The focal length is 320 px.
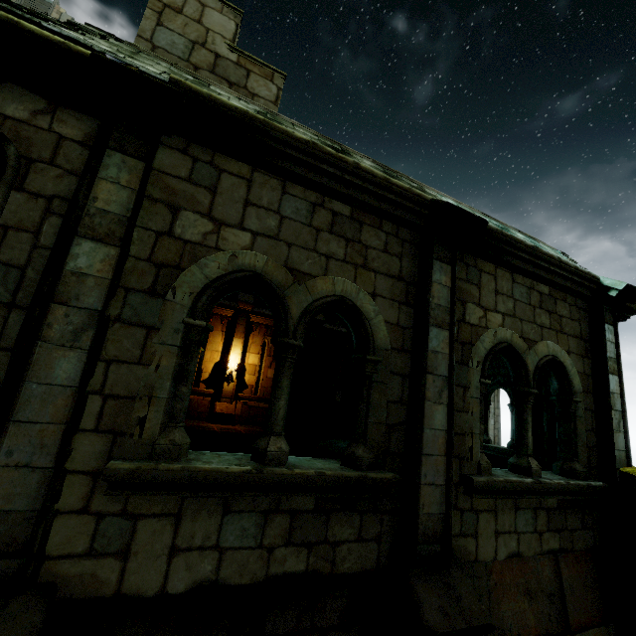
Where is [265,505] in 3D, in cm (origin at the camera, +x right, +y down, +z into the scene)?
(-48, 172, 292)

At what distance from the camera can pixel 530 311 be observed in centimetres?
503

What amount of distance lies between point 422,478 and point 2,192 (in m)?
4.75

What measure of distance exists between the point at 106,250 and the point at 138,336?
80 centimetres

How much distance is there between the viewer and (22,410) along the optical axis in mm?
2355

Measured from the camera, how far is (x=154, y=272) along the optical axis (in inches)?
112

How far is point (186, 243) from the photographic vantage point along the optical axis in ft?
9.90

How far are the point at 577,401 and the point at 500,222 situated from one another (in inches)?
157

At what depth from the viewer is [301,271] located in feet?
11.4

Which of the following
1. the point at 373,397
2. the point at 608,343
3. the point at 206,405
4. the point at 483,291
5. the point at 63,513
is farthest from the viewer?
the point at 206,405

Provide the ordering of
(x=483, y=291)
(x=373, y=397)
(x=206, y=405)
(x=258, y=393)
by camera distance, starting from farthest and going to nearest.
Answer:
1. (x=258, y=393)
2. (x=206, y=405)
3. (x=483, y=291)
4. (x=373, y=397)

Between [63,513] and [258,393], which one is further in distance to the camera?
[258,393]

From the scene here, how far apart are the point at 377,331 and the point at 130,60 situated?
14.2 ft

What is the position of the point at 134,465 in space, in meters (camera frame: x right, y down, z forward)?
(-1.39, 1.12, 2.41)

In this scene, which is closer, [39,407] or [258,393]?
[39,407]

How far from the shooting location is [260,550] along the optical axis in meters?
2.84

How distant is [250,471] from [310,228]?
2548mm

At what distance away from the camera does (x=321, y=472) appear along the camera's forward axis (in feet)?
9.88

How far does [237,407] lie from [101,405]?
12.4 meters

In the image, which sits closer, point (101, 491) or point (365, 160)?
point (101, 491)

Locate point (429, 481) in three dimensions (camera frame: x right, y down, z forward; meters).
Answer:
(1.24, 1.82, 3.54)

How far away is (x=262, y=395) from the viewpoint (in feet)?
49.1

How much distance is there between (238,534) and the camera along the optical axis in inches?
110
